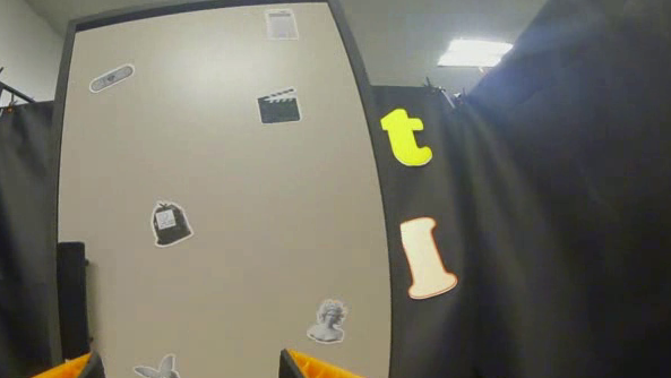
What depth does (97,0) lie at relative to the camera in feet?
5.803

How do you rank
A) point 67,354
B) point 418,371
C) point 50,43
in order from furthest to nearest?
1. point 50,43
2. point 418,371
3. point 67,354

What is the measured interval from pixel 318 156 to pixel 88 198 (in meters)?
0.255

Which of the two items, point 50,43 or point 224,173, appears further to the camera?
point 50,43

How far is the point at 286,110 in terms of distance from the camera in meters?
0.383

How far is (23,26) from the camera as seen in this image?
1648 millimetres

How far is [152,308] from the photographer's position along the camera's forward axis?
314 millimetres

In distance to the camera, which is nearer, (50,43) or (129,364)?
(129,364)

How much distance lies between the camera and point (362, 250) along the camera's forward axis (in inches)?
14.21

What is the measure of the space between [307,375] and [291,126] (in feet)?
0.977

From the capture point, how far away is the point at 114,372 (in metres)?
0.287

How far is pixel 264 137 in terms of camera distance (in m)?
0.374

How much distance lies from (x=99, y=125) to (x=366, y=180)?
308mm

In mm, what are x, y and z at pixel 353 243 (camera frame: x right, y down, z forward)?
(20, 61, 362)

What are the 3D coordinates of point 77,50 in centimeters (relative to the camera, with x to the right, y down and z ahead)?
(-32.2, -22.1, 35.9)

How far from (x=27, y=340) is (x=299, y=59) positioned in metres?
1.159

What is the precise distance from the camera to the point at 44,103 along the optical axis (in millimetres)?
1034

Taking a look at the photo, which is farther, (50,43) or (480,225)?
(50,43)

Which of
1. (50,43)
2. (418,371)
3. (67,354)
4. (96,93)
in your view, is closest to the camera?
(67,354)

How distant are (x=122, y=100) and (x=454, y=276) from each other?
1121mm

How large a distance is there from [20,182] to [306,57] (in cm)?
113.5

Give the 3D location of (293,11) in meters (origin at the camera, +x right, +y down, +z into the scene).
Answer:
(-0.034, -0.257, 0.420)

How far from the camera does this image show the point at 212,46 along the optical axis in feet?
1.281
